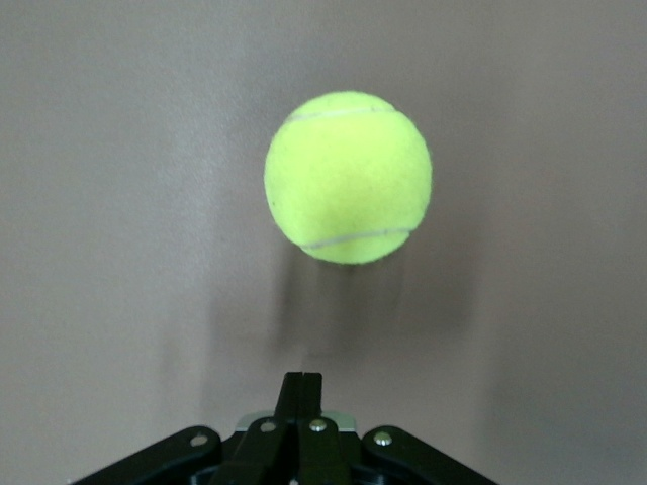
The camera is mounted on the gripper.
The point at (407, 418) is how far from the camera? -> 19.1 cm.
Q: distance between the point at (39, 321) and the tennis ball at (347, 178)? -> 14.8 cm.
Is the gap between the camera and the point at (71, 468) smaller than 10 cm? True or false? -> False.
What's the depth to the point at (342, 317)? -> 18.2 cm.
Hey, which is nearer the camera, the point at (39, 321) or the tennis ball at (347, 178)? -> The tennis ball at (347, 178).
